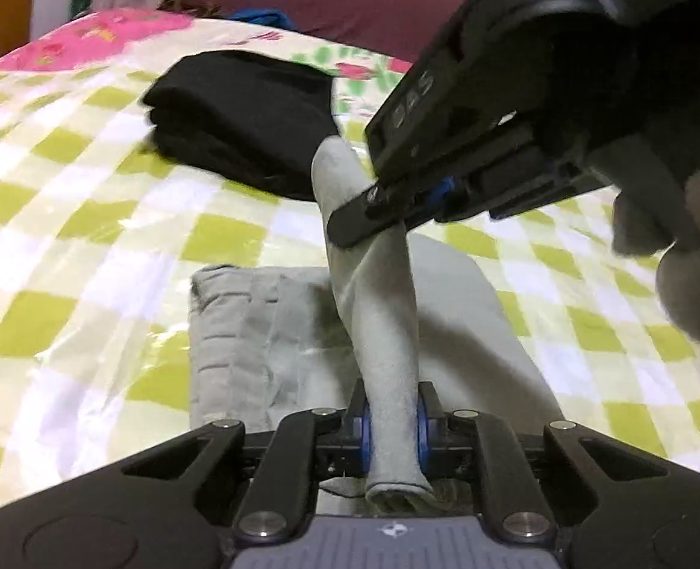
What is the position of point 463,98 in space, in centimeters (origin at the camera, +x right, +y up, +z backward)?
(2.7, 4.5, -9.9)

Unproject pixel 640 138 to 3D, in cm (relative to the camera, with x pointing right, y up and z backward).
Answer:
(7.5, 3.9, -9.5)

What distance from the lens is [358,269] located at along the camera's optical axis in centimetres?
17.4

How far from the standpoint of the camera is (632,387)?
31.8 centimetres

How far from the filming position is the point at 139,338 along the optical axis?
0.248 m

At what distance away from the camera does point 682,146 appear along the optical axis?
0.085 meters

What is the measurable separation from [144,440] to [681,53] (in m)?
0.259

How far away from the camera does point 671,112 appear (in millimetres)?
84

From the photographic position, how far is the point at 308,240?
354mm

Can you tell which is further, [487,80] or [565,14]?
[487,80]

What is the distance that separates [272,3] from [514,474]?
229.5cm

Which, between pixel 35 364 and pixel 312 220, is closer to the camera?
pixel 35 364

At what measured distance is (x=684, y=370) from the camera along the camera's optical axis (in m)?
0.353

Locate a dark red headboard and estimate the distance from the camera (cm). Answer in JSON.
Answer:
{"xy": [330, 0], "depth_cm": 185.5}

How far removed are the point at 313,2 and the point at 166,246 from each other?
2038 millimetres

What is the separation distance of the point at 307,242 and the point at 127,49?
0.737 meters

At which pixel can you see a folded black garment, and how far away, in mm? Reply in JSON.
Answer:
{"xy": [246, 114], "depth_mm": 411}

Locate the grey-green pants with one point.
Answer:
(450, 313)

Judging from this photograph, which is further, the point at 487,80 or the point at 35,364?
the point at 35,364

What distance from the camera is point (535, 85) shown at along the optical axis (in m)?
0.093
